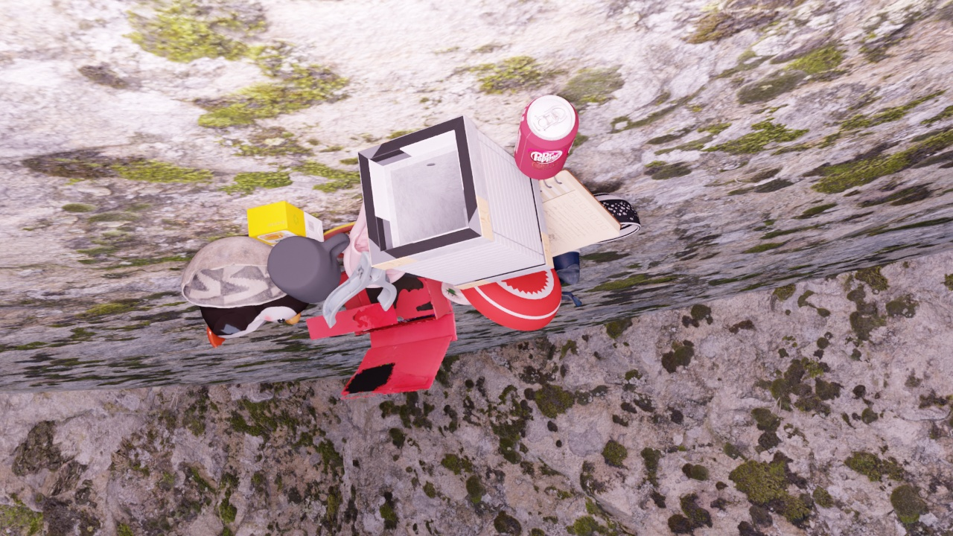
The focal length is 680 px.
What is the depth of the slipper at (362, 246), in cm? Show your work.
Opposite edges: (362, 205), (403, 275)
True span parallel to the image plane ~ 12.1 cm
Span in pixels = sqrt((403 - 362)**2 + (275 - 205)**2) = 81 px
Distance from the camera = focal length * true span / span in pixels = 680 * 12.1 / 81 = 101.6 cm
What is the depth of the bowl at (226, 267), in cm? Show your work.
Opposite edges: (182, 294), (286, 294)
True span parallel to the image plane ~ 16.4 cm
Span in pixels = 286 - 182 = 104 px
Distance from the camera = focal length * true span / span in pixels = 680 * 16.4 / 104 = 107.2 cm
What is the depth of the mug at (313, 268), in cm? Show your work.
Opposite edges: (266, 268), (340, 268)
True span parallel to the image plane ~ 10.6 cm
Span in pixels = 340 - 266 = 74 px
Distance from the camera = focal length * true span / span in pixels = 680 * 10.6 / 74 = 97.4 cm
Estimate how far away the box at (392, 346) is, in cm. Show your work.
Opposite edges: (429, 279), (367, 397)
True span parallel to the image plane ~ 25.1 cm
Span in pixels = sqrt((429 - 367)**2 + (397 - 279)**2) = 133 px
Distance from the camera = focal length * true span / span in pixels = 680 * 25.1 / 133 = 128.3 cm
